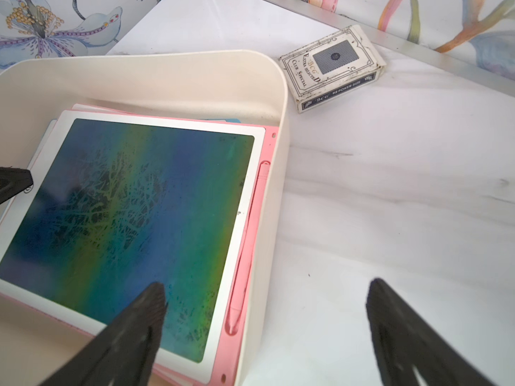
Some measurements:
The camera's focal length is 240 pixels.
measured fingertip distance to the box at (26, 99) (inches) ... 15
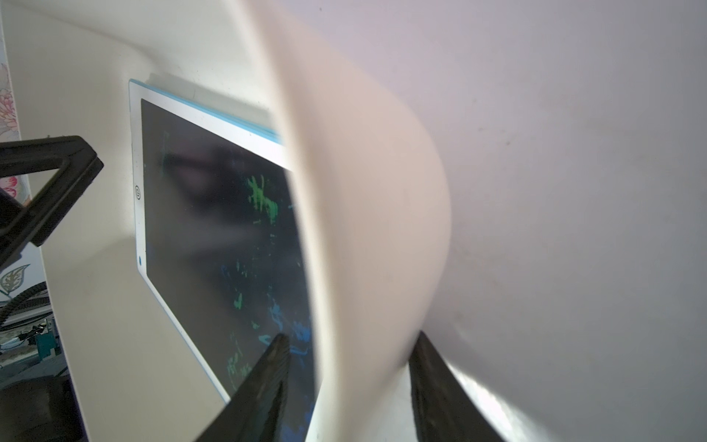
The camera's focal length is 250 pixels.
measured fingertip distance to the tablet (inches) ... 4
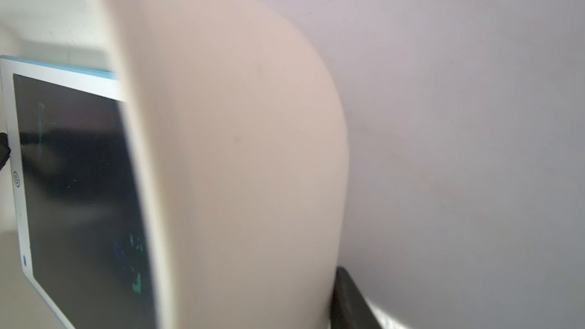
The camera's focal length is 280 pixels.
measured fingertip distance to the tablet (inches) ... 5
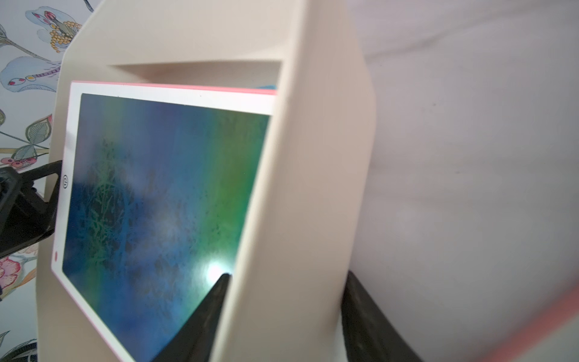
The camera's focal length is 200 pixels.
measured fingertip distance to the tablet (inches) ... 4
